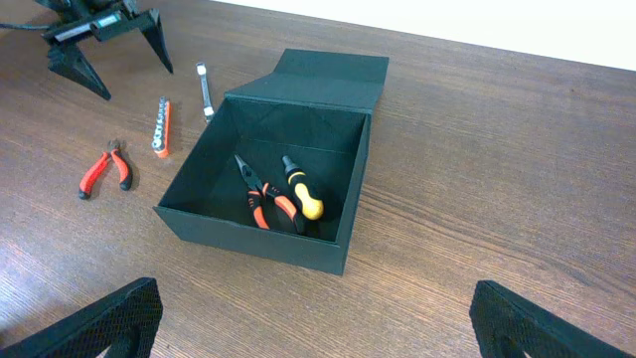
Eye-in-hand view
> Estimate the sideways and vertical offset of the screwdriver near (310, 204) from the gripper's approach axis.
0.7 cm left, 11.8 cm down
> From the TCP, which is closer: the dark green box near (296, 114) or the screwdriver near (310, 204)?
the screwdriver
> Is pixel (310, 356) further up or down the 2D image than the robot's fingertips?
down
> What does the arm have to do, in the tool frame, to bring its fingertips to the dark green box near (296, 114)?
2.7 cm left, 3.1 cm down, 35.3 cm forward
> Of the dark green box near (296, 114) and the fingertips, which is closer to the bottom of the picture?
the fingertips
